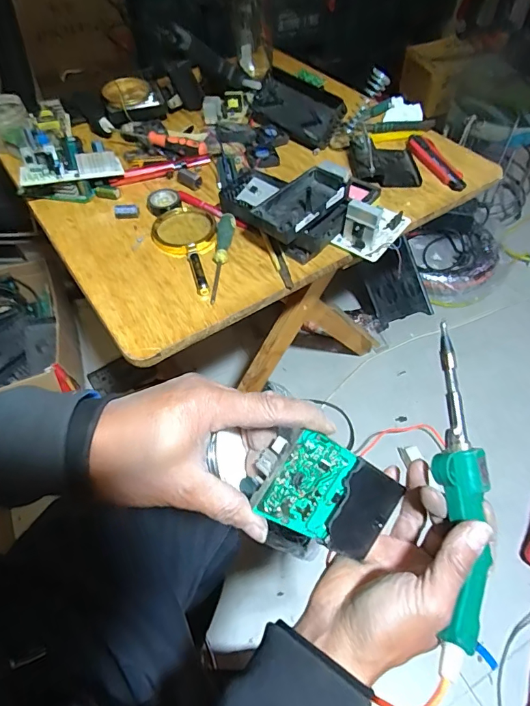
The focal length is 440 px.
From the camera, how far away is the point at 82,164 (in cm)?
65.0

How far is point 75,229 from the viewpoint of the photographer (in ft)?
2.108

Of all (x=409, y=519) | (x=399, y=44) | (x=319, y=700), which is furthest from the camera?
(x=399, y=44)

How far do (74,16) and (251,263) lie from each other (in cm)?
130.2

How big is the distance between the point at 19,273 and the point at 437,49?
5.067 ft

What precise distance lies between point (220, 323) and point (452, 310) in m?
0.916

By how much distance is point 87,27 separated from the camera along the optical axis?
1382 mm

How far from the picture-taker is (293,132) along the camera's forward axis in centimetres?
77.7

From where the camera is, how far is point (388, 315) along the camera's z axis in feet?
3.831

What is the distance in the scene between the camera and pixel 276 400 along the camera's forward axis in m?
0.276

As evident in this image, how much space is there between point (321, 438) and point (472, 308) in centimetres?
109.3

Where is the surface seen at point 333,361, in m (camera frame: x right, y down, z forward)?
(0.180, 0.022, 1.152)

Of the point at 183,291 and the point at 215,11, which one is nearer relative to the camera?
the point at 183,291

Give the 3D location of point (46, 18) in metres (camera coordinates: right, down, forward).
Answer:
(-0.643, -0.983, 1.292)

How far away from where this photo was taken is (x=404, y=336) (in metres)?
1.177

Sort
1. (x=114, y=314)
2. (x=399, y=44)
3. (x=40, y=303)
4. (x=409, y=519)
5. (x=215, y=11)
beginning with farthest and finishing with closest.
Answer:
1. (x=399, y=44)
2. (x=215, y=11)
3. (x=40, y=303)
4. (x=114, y=314)
5. (x=409, y=519)

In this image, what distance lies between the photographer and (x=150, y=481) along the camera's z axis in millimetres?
255

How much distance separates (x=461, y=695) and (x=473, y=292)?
3.064 ft

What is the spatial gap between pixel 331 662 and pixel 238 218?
52.3 cm

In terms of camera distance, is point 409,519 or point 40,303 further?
point 40,303

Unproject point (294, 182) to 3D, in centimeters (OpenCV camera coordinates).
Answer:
(3.9, -22.7, 58.6)

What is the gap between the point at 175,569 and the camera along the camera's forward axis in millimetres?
497

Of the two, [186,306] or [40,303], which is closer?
[186,306]
